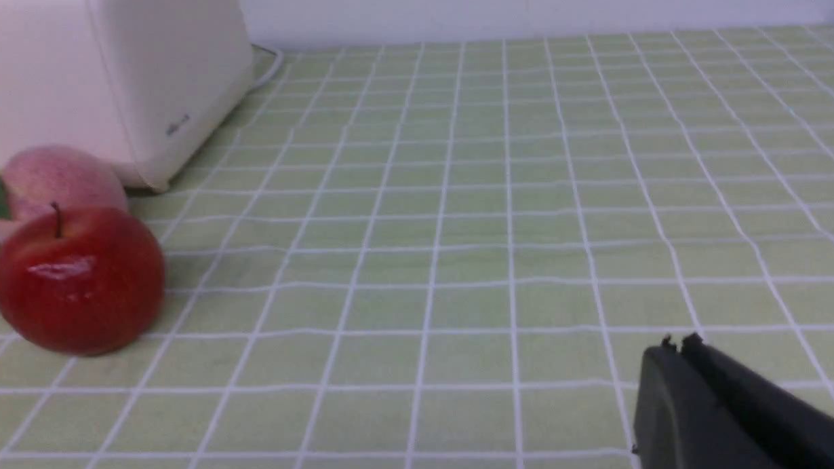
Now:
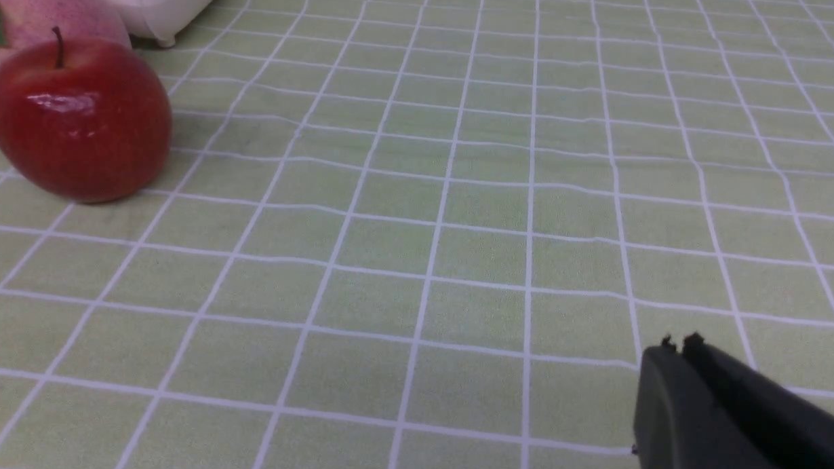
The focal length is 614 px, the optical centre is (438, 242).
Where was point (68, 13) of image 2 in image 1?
[67, 181]
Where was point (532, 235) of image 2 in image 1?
[516, 331]
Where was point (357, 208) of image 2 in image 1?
[346, 326]
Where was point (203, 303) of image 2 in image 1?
[201, 442]
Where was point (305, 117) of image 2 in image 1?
[293, 243]
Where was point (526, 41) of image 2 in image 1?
[497, 144]
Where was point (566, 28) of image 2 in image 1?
[533, 127]
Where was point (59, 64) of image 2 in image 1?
[58, 234]
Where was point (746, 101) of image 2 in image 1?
[710, 174]
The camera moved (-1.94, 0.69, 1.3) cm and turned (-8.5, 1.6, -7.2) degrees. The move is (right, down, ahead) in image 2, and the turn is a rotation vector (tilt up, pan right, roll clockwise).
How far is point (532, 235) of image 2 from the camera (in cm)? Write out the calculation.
In image 1: (516, 331)
Lens distortion: small
Corrected for the turn = (516, 331) rotated by (8.5, -1.6, 7.2) degrees = (492, 247)
Shift in x = 492 - 532 = -40 px
Pixels from centre = 492 - 438 = 54 px
Depth = (focal length * move right - pixels from centre * move ahead) / shift = (614 * (-1.94) - 54 * 1.3) / (-40) = (-1191.16 - 70.2) / (-40) = -1261.36 / (-40) = 31.5 cm
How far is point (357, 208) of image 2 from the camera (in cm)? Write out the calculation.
In image 1: (346, 326)
Lens distortion: small
Corrected for the turn = (346, 326) rotated by (8.5, -1.6, 7.2) degrees = (325, 222)
Shift in x = 325 - 357 = -32 px
Pixels from centre = 325 - 438 = -113 px
Depth = (focal length * move right - pixels from centre * move ahead) / shift = (614 * (-1.94) - (-113) * 1.3) / (-32) = (-1191.16 - (-146.9)) / (-32) = -1044.26 / (-32) = 32.6 cm
